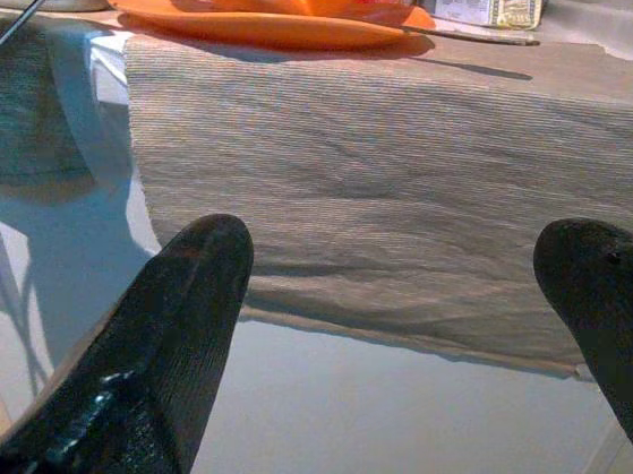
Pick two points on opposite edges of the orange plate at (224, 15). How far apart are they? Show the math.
Physical span ~ 17.4 cm
Opposite edges: (113, 6), (404, 31)
Span in the image = sqrt((404 - 113)**2 + (31 - 6)**2) = 292 px
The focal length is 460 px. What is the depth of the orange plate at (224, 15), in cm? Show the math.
Distance = focal length * physical span / span in the image = 460 * 17.4 / 292 = 27.4 cm
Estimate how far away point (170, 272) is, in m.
0.072
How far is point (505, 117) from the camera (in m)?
0.232
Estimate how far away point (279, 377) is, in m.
0.377
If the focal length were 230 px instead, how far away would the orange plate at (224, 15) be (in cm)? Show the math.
Distance = focal length * physical span / span in the image = 230 * 17.4 / 292 = 13.7 cm
